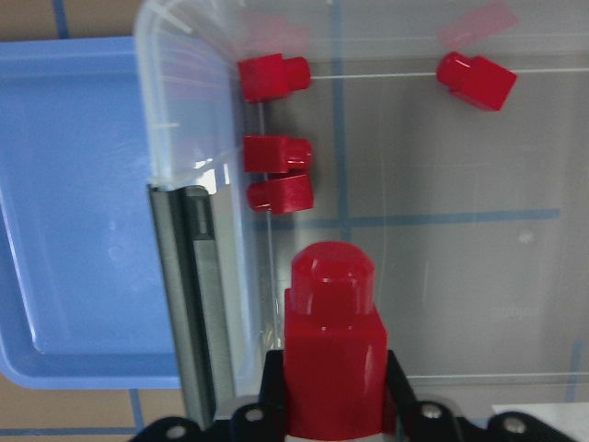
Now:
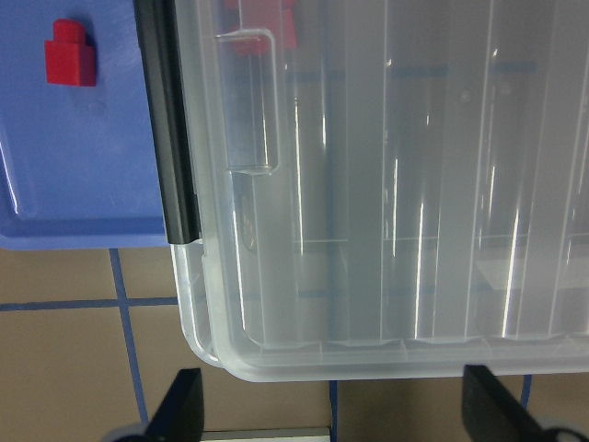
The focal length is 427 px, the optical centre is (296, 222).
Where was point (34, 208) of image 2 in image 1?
[55, 342]
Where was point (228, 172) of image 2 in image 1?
hidden
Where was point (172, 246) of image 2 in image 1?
out of view
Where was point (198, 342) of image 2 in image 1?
out of view
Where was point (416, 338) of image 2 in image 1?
out of view
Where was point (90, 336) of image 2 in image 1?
out of view
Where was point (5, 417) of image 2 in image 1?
out of view
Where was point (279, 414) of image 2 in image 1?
out of view
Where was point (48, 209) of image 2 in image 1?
[69, 343]
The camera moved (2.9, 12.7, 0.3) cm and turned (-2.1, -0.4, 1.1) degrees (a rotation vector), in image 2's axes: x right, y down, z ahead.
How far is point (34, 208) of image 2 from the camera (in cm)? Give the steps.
Same point in image 1: (55, 342)
Lens distortion: small
Corrected for the turn = (55, 342) rotated by (2.1, 0.4, -1.1) degrees = (63, 329)
Shift in y = 329 - 208 = 121 px
Pixels from centre = 329 - 222 = 107 px
Depth = (focal length * move down - pixels from centre * move ahead) / shift = (427 * 12.7 - 107 * 0.3) / 121 = (5422.9 - 32.1) / 121 = 5390.8 / 121 = 44.6 cm
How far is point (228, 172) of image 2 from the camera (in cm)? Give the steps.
Same point in image 1: hidden, so can't triangulate
Depth by eye: about 26.8 cm
